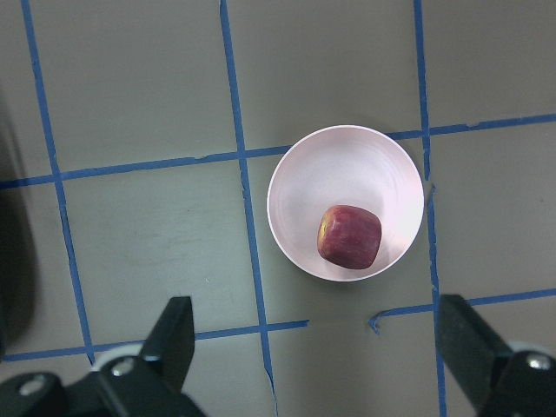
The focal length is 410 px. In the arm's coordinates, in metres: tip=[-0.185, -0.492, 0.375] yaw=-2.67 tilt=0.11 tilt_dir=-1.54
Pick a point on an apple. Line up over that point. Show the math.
Apple: at (350, 230)
Where the gripper would land: (287, 207)
Offset right in the picture ~ 0.069 m
Offset up in the picture ~ -0.022 m
Picture right, in the arm's axes = (cos(yaw), sin(yaw)) = (cos(-2.67), sin(-2.67)) = (-0.891, -0.454)
Picture up, in the arm's axes = (-sin(yaw), cos(yaw)) = (0.454, -0.891)
Move = offset right * picture right + offset up * picture up = 0.069 * (-0.891, -0.454) + (-0.022) * (0.454, -0.891) = (-0.071, -0.012) m
Goal = tip + move = (-0.185, -0.492) + (-0.071, -0.012) = (-0.256, -0.504) m
Distance to move = sqrt((-0.071)**2 + (-0.012)**2) = 0.072 m
Lined up before moving (within 0.02 m)? 0.072 >= 0.02, so no
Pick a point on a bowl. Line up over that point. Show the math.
Bowl: at (352, 165)
Where the gripper would land: (287, 207)
Offset right in the picture ~ 0.084 m
Offset up in the picture ~ 0.052 m
Picture right, in the arm's axes = (cos(yaw), sin(yaw)) = (cos(-2.67), sin(-2.67)) = (-0.891, -0.454)
Picture up, in the arm's axes = (-sin(yaw), cos(yaw)) = (0.454, -0.891)
Move = offset right * picture right + offset up * picture up = 0.084 * (-0.891, -0.454) + 0.052 * (0.454, -0.891) = (-0.051, -0.084) m
Goal = tip + move = (-0.185, -0.492) + (-0.051, -0.084) = (-0.236, -0.576) m
Distance to move = sqrt((-0.051)**2 + (-0.084)**2) = 0.098 m
Lined up before moving (within 0.02 m)? 0.098 >= 0.02, so no
